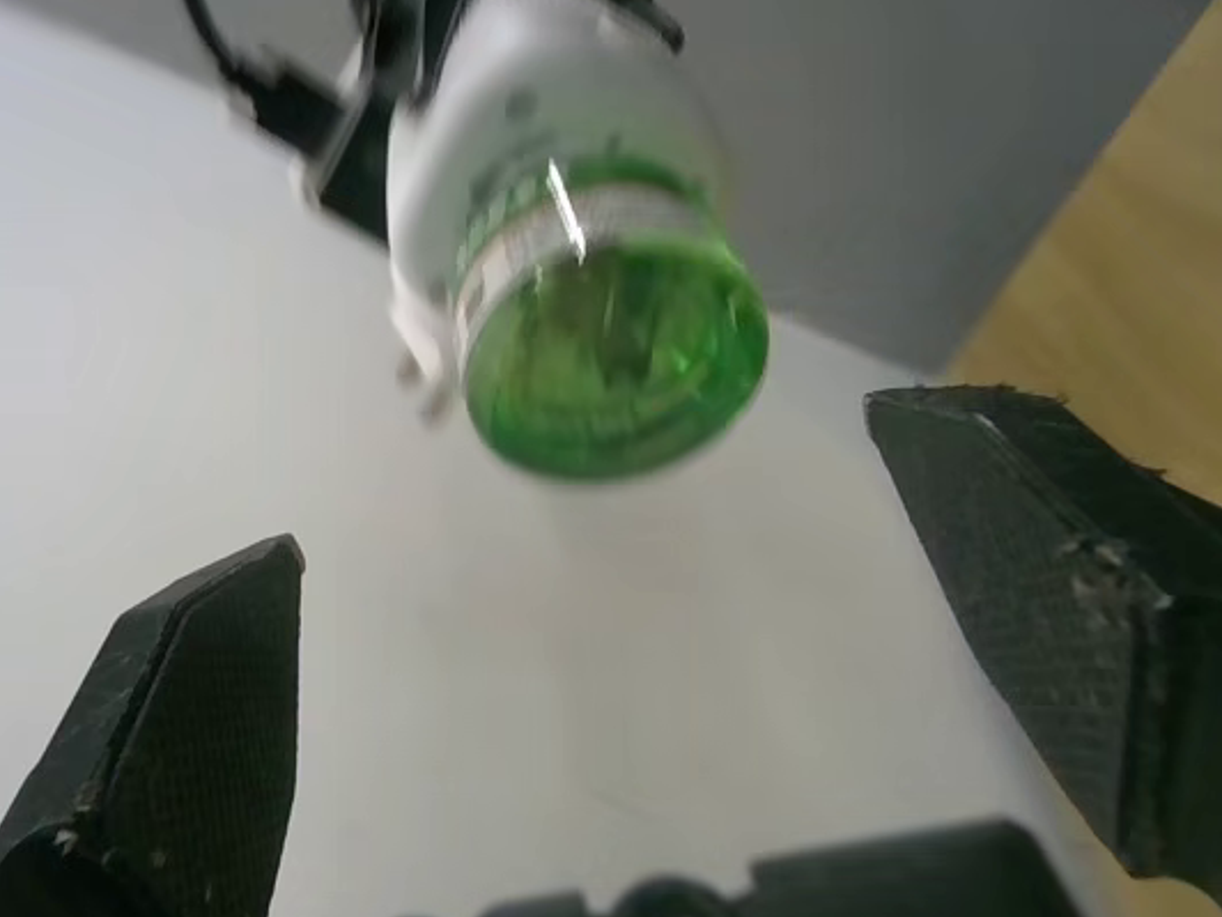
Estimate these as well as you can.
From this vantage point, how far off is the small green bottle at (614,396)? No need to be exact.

It's about 15 centimetres away.

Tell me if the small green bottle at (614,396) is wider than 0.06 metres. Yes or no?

no

